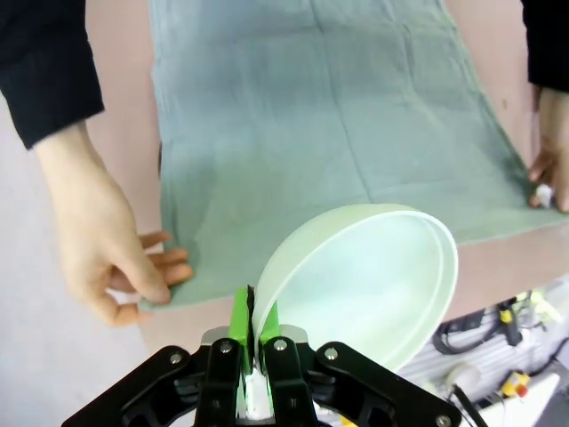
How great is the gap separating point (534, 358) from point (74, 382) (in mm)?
2351

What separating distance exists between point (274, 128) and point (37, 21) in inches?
11.28

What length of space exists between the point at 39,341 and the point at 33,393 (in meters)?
0.63

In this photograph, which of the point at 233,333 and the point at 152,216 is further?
the point at 152,216

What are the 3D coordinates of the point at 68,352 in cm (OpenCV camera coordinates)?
(-121.8, 76.8, 148.8)

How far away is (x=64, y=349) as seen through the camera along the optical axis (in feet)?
4.85

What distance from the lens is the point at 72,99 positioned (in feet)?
0.62

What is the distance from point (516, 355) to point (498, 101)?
0.81m

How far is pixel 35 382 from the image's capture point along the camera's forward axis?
1548mm

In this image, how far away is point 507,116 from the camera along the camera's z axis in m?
0.40

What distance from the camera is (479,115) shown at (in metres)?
0.39

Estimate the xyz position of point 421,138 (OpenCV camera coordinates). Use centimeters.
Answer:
(19.2, -10.9, 39.2)

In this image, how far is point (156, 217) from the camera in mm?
407

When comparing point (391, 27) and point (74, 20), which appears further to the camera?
point (391, 27)

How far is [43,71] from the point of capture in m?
0.17

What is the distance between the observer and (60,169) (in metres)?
0.20

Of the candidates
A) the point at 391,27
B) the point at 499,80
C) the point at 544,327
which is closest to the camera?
the point at 391,27

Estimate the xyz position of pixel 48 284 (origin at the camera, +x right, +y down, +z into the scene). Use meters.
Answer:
(-1.190, 0.331, 1.360)

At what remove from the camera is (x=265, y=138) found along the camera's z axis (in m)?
0.38

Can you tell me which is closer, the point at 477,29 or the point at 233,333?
the point at 233,333

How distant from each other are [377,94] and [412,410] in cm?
37.5

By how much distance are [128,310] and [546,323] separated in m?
1.00

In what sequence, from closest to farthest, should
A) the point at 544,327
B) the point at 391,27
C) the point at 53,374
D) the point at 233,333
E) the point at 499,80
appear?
the point at 233,333 < the point at 391,27 < the point at 499,80 < the point at 544,327 < the point at 53,374
